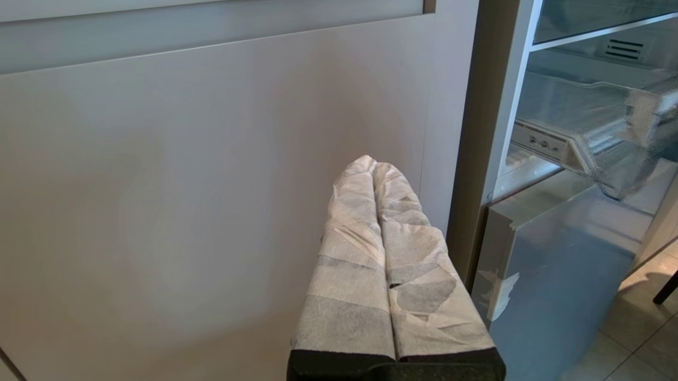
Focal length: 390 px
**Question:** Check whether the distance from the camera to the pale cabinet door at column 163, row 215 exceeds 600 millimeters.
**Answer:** Nope.

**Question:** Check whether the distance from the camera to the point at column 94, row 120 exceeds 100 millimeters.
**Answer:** Yep.

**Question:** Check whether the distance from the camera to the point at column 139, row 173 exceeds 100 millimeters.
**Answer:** Yep.

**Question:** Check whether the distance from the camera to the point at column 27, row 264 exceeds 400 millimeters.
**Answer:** Nope.

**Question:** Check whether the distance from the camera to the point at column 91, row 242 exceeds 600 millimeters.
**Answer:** Nope.

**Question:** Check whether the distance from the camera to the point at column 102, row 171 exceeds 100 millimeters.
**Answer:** Yep.

